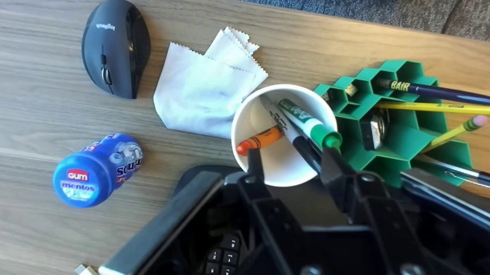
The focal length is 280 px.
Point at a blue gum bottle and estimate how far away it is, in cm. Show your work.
Location: (99, 167)
Edges: (56, 193), (142, 150)
Span in the image = sqrt((142 - 56)**2 + (193 - 150)**2) = 96 px
Physical span ~ 10.0 cm
Depth = focal length * physical span / span in the image = 280 * 10.0 / 96 = 29.2 cm
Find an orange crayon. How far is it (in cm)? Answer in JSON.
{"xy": [264, 139], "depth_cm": 25.9}
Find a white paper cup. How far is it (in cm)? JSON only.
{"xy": [277, 170], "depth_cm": 26.4}
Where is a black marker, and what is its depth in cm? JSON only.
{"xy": [306, 151], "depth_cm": 23.5}
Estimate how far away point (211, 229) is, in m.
0.116
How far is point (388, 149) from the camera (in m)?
0.282
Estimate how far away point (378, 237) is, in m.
0.085
